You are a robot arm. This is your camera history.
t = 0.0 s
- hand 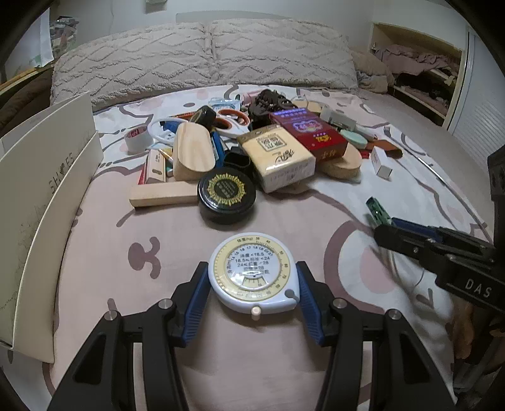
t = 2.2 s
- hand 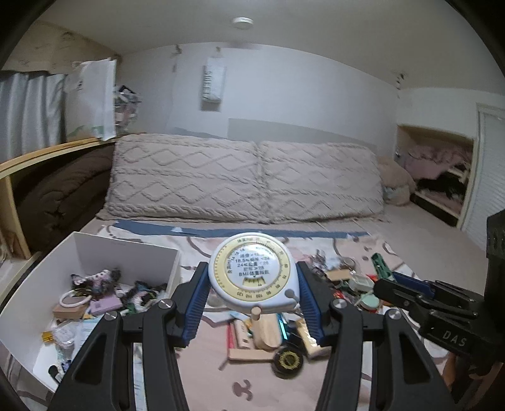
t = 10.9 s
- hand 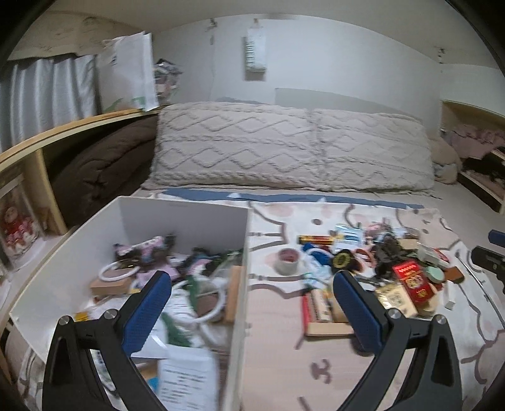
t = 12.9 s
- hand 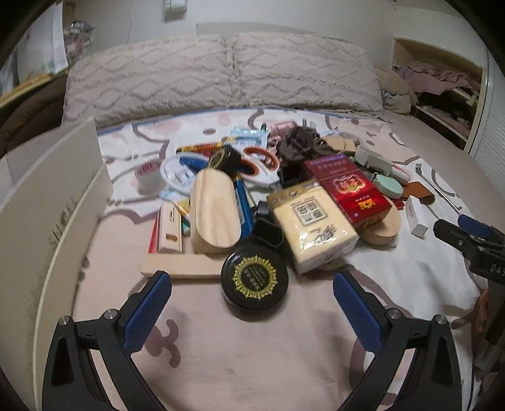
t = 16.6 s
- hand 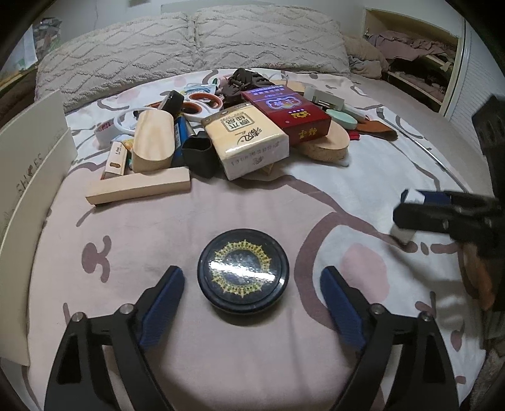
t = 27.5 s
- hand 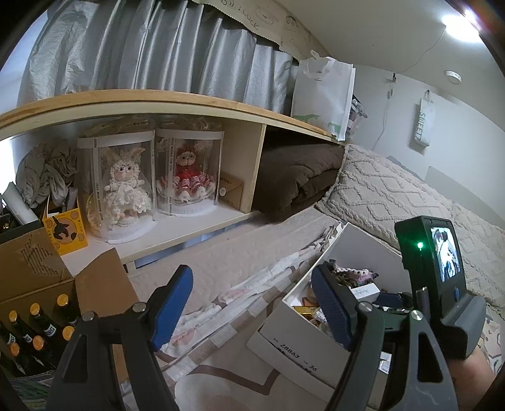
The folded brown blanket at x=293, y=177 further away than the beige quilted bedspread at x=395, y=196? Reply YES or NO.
NO

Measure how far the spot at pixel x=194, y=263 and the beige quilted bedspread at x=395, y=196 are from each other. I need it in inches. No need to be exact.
31 inches

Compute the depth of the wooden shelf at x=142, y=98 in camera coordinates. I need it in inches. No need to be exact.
8 inches

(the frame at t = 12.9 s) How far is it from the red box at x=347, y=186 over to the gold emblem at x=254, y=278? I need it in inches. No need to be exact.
5 inches

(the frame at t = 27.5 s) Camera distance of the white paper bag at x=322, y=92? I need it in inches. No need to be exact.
27 inches

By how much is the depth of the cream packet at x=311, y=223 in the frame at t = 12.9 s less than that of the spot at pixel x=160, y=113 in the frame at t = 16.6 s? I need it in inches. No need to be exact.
1 inch

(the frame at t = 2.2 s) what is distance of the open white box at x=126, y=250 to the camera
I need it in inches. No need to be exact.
13 inches

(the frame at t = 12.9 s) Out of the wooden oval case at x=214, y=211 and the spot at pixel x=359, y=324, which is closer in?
the spot at pixel x=359, y=324

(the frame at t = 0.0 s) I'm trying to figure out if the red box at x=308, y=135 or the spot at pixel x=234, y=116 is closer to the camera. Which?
the red box at x=308, y=135

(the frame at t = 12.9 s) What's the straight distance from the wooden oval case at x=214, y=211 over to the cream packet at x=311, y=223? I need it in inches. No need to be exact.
3 inches

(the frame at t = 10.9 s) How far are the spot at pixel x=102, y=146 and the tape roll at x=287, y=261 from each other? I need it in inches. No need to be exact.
24 inches

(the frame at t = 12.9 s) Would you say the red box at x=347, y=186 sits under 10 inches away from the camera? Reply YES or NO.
YES

